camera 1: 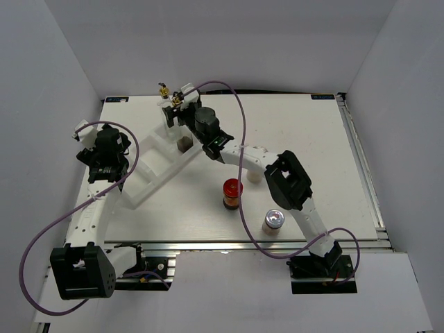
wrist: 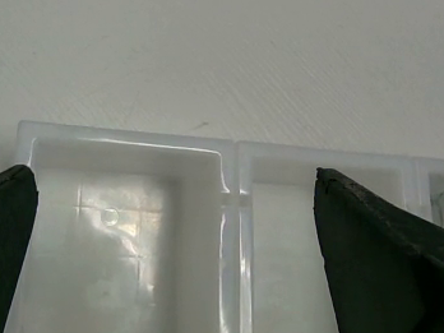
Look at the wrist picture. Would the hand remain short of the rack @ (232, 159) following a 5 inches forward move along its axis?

No.

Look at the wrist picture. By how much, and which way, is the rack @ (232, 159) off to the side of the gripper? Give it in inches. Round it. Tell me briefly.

About 1 inch right, I think.

